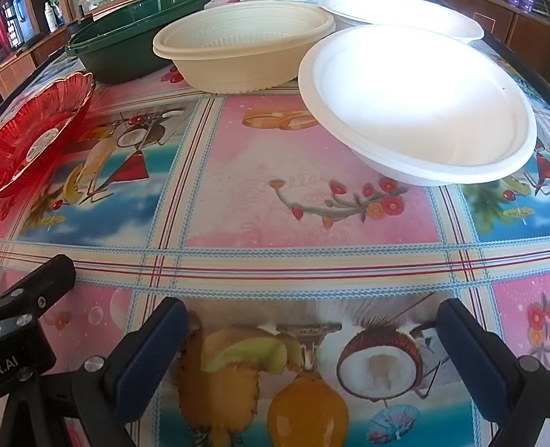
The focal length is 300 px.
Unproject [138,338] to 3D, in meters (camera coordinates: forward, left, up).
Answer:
(0.083, 0.044, -0.036)

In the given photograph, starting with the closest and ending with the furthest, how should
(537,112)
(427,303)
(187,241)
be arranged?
(427,303) → (187,241) → (537,112)

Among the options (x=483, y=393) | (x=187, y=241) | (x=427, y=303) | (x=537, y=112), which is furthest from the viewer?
(x=537, y=112)

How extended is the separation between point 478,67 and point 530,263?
14.0cm

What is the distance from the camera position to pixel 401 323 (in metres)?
0.110

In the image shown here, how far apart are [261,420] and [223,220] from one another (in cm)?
9.6

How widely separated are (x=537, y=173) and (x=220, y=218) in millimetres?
215

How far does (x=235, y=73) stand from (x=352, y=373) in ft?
0.658

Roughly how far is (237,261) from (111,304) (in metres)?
0.068

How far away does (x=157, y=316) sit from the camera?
0.094m

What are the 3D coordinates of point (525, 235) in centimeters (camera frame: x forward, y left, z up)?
(12.4, -14.0, -0.8)

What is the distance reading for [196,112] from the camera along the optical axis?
209 millimetres

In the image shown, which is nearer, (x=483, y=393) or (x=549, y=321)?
(x=483, y=393)

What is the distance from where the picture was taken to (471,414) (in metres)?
0.080

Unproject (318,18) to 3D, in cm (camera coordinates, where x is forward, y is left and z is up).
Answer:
(22.0, -3.3, 18.6)

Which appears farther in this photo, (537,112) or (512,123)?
(537,112)

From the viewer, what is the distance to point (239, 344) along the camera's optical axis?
0.112m

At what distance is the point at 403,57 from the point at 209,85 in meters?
0.149

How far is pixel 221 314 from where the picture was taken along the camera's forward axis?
0.121 m

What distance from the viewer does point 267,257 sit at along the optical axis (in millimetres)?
135

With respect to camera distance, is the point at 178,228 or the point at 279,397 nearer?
the point at 279,397

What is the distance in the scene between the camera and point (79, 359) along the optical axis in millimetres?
109

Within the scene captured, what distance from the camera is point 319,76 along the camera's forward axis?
139 mm
